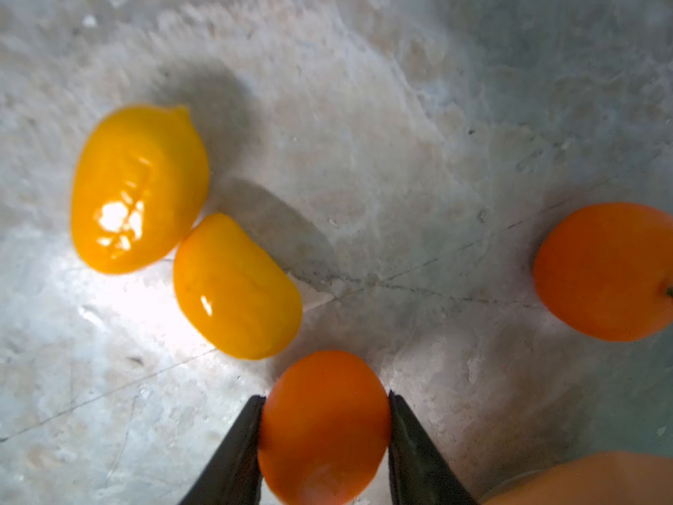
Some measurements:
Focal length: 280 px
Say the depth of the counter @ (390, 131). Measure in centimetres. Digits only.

8.1

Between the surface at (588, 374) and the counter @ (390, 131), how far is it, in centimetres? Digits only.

15.5

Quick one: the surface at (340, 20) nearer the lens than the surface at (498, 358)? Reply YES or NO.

YES

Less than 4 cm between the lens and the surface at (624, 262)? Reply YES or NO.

NO

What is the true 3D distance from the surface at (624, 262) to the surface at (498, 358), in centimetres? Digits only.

5.8

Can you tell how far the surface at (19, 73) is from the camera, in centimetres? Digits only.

5.6

